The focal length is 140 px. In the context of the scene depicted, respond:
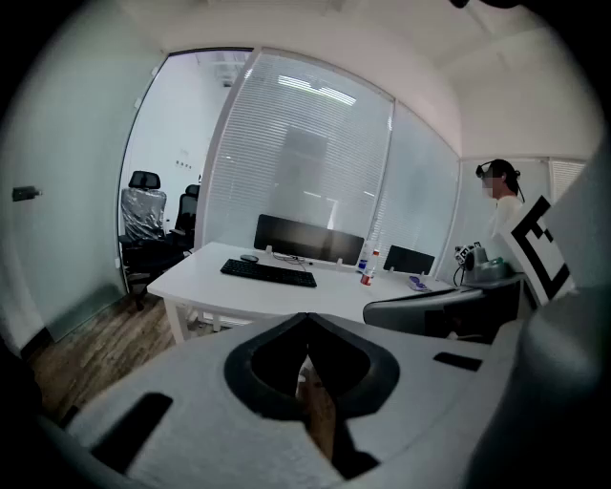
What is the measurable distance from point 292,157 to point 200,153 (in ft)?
7.436

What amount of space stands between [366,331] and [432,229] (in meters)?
1.817

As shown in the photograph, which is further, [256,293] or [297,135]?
[297,135]

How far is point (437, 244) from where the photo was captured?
1.349m

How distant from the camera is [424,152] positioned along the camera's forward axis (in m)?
1.049

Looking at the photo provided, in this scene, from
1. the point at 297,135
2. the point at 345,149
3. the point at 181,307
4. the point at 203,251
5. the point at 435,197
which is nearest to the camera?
the point at 181,307

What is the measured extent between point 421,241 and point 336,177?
111.5cm

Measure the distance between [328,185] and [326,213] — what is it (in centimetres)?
20.0

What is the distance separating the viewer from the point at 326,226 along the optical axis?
1043mm

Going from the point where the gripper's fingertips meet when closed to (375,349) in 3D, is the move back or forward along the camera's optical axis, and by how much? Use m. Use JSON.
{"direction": "back", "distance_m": 0.055}

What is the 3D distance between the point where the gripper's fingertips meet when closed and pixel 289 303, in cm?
44.4

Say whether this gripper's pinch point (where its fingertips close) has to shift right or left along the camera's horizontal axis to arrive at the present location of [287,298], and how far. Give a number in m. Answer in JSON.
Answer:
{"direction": "left", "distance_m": 0.082}

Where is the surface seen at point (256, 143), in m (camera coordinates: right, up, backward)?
(-0.336, 0.668, -0.818)

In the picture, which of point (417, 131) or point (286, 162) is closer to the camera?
point (286, 162)

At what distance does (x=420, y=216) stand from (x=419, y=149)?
26.09 inches

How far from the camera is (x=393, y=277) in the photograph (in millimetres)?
1116

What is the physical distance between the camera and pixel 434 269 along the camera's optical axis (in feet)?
4.719

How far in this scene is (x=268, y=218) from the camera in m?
0.908

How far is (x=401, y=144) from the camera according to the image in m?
0.993

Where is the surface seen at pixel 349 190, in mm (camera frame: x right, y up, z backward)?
(321, 400, -1017)

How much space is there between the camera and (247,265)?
0.671 meters

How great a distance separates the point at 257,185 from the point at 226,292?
703mm

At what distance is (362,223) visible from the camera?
109.6 centimetres

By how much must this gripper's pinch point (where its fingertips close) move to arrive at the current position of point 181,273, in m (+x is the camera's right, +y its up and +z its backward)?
(-0.517, -0.068, -0.364)

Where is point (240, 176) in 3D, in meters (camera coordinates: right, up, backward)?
(-0.439, 0.447, -0.850)

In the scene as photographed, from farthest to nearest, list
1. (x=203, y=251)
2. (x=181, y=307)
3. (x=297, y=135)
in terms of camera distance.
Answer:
(x=297, y=135)
(x=203, y=251)
(x=181, y=307)
